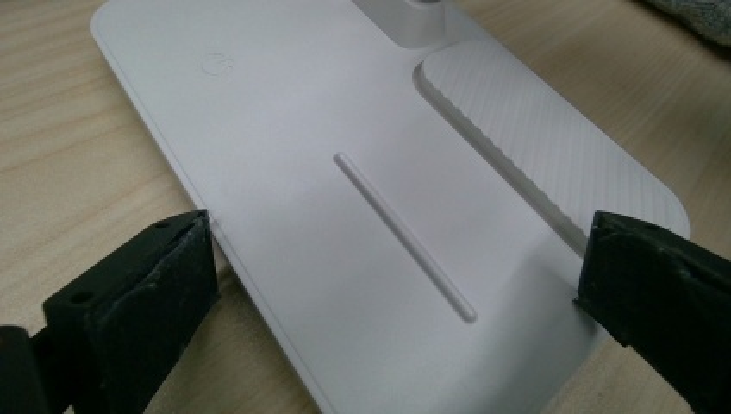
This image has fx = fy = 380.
### Depth estimate for the point at (304, 123), please.
A) 10.2 centimeters
B) 4.9 centimeters
C) 2.4 centimeters
A

### For the point at (499, 190) and the point at (573, 309), whose distance to the camera is larger?
A) the point at (573, 309)
B) the point at (499, 190)
B

### Estimate the camera's range to the point at (709, 123).
A) 16.8 centimeters
B) 33.2 centimeters
C) 23.6 centimeters
A

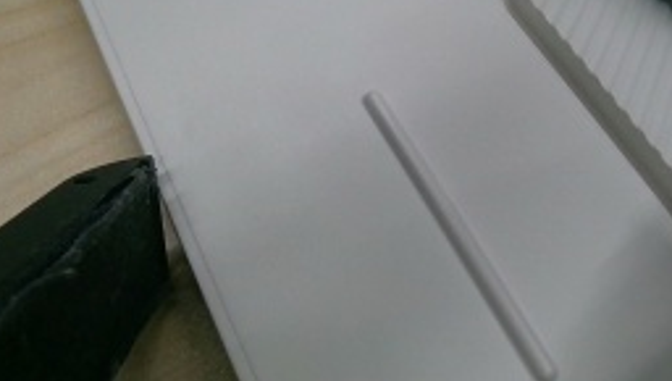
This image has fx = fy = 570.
### Depth estimate for the point at (211, 67), please.
A) 10.0 centimeters
B) 5.0 centimeters
A

### For the point at (56, 201) and the point at (544, 48), whose distance to the camera is larger?
A) the point at (56, 201)
B) the point at (544, 48)
B

### Estimate the camera's range to the point at (124, 264).
A) 7.8 centimeters
B) 4.6 centimeters
A

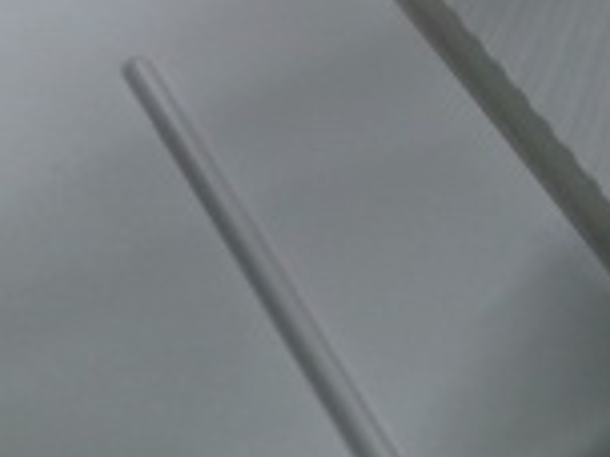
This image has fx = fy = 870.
### Depth estimate for the point at (126, 430), please.
A) 8.9 centimeters
B) 25.4 centimeters
C) 42.8 centimeters
D) 15.0 centimeters
A

### Estimate the camera's range to the point at (307, 50).
A) 11.5 centimeters
B) 17.2 centimeters
C) 5.1 centimeters
D) 7.6 centimeters
A

